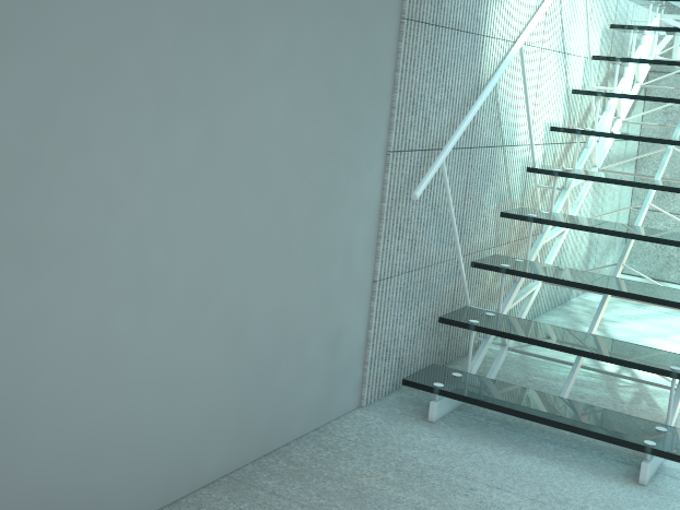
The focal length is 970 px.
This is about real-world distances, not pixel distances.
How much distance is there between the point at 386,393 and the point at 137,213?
1.46m

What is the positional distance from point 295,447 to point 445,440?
465 millimetres

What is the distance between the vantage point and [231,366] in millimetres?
2421

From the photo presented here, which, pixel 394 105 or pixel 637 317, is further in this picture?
pixel 637 317

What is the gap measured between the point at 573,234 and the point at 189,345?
9.95 ft

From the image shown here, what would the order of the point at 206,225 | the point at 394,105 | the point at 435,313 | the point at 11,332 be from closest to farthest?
the point at 11,332
the point at 206,225
the point at 394,105
the point at 435,313

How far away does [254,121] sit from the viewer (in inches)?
90.9

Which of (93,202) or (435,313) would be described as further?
(435,313)

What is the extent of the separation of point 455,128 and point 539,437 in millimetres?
1063

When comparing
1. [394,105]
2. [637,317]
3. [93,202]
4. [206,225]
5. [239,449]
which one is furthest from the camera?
[637,317]

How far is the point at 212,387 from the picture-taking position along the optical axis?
2365 mm

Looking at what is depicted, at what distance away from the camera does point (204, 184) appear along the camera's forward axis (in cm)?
218

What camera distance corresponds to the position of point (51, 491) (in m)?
1.94

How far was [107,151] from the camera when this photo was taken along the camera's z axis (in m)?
1.89

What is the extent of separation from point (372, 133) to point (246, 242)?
2.18ft

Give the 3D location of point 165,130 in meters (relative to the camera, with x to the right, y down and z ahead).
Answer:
(-0.37, -0.26, 2.03)

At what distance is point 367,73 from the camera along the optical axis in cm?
276

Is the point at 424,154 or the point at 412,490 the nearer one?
the point at 412,490

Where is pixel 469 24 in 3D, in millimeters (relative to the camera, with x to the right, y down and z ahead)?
(445, -792, 3301)

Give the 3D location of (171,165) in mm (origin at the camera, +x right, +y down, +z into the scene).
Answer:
(-364, -193, 2066)

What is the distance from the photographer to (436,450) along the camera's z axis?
2817mm

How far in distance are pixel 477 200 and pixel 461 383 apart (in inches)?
33.0

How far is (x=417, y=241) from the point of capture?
323 centimetres
